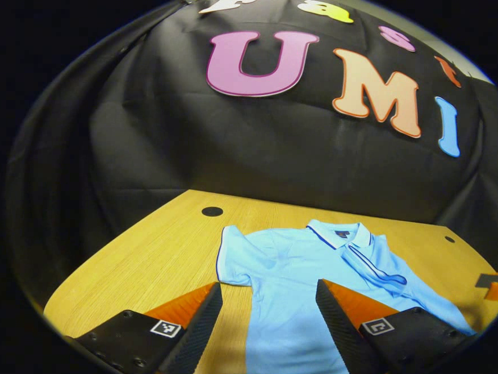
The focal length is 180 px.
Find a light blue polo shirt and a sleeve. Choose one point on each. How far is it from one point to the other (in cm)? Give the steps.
Light blue polo shirt: at (276, 260), depth ≈ 28.4 cm
Sleeve: at (245, 254), depth ≈ 27.6 cm
Difference in the image plane ≈ 5.0 cm
Depth difference = 28.4 - 27.6 = 0.8 cm
Distance = √(difference in the image plane² + depth difference²) = √(5.0² + 0.8²) = 5.1 cm
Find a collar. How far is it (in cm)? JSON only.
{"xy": [323, 229], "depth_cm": 39.0}
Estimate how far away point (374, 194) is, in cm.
49.2
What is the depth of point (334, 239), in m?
0.356
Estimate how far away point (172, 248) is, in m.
0.262
